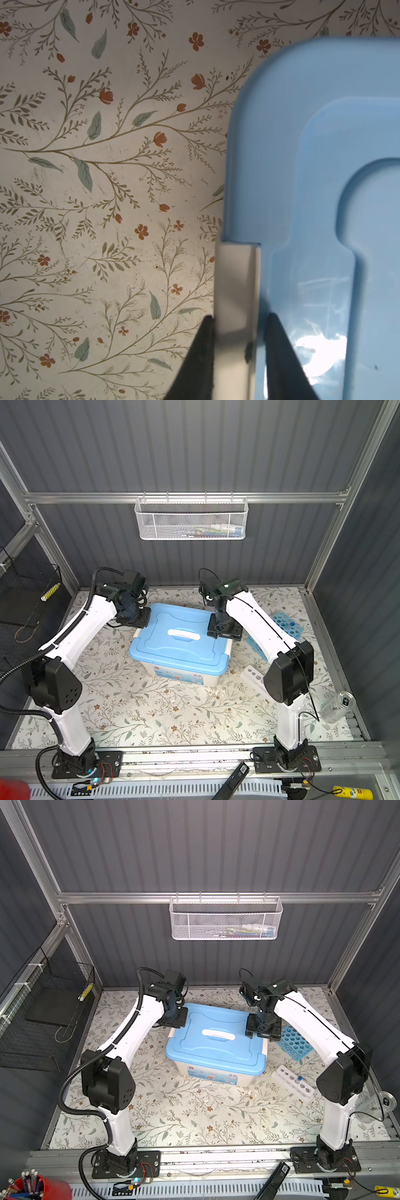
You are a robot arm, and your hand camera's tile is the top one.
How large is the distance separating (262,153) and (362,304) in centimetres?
7.4

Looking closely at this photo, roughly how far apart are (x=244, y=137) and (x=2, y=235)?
1.165ft

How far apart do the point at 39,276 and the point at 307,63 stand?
1.199ft

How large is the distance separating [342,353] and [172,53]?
11.42 inches

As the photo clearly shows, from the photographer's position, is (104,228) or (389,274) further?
(104,228)

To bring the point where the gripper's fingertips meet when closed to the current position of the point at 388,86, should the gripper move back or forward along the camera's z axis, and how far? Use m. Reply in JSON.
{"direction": "back", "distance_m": 0.023}

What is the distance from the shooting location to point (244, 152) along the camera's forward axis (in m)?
0.082

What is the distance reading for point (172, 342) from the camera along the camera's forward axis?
29.8 centimetres

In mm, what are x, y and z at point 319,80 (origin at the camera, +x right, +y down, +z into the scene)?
(43, -40, 74)

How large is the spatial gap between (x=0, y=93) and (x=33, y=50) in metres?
0.060

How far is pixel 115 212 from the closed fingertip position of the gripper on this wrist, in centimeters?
23.3

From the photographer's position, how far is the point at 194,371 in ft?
0.220

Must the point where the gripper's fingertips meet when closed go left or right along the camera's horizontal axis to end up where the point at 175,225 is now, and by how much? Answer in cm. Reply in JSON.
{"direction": "left", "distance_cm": 4.2}

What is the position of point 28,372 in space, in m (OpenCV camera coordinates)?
(-0.220, 0.212, 0.340)

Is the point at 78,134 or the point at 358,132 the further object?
the point at 78,134

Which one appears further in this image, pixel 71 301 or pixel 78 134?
pixel 71 301

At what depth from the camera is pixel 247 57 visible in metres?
0.244

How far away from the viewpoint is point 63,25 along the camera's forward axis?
10.99 inches

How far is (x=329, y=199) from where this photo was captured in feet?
0.273

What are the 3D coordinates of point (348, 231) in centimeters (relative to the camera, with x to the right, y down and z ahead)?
(6.1, 1.2, 8.3)

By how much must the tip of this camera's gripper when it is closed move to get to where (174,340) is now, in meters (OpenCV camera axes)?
(-0.045, 0.117, 0.205)

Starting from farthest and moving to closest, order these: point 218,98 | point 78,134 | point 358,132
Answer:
1. point 78,134
2. point 218,98
3. point 358,132

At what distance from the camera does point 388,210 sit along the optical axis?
0.260ft

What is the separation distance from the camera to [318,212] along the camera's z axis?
84mm

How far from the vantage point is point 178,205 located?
0.277 meters

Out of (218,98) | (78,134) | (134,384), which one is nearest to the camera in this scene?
(218,98)

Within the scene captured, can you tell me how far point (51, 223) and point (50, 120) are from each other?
0.114m
